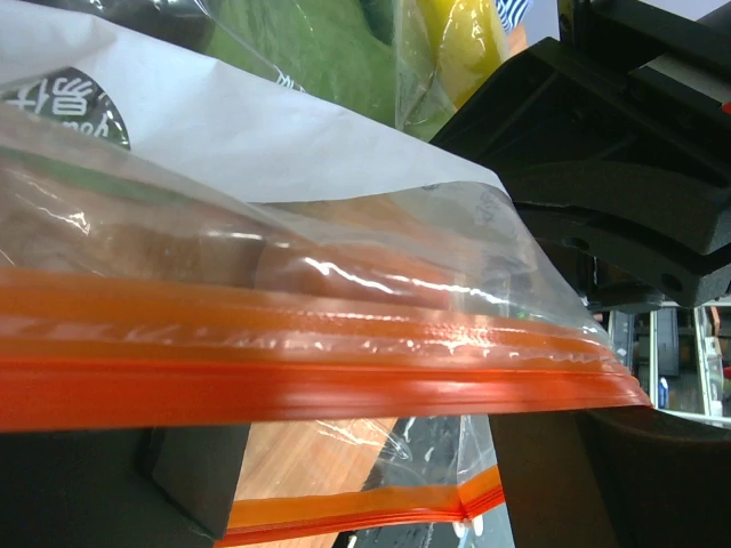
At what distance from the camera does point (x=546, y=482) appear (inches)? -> ~3.6 inches
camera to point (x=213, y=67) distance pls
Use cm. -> ~9.9 centimetres
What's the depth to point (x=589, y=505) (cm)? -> ~7.3 centimetres
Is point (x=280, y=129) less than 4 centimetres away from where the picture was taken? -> no
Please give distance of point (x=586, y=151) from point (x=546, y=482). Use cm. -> ~10.6 centimetres
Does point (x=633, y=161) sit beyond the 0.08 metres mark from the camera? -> yes
